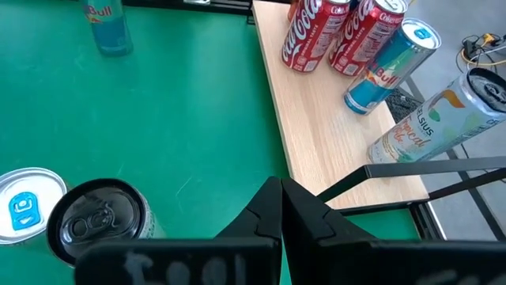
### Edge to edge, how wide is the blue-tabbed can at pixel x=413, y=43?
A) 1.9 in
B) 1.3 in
A

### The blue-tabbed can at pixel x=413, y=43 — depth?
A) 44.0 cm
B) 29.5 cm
B

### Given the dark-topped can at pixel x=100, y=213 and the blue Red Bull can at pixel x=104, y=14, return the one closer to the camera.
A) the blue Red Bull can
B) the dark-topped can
B

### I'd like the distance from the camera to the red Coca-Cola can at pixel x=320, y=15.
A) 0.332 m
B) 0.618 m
A

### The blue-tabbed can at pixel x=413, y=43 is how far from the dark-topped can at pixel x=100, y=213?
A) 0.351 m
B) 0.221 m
A

